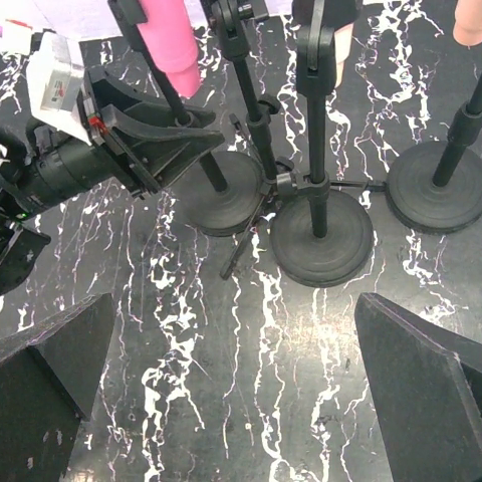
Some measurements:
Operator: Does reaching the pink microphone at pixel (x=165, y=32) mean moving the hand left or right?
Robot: Left
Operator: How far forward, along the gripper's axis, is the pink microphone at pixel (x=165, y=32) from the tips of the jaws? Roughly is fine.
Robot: 7 inches
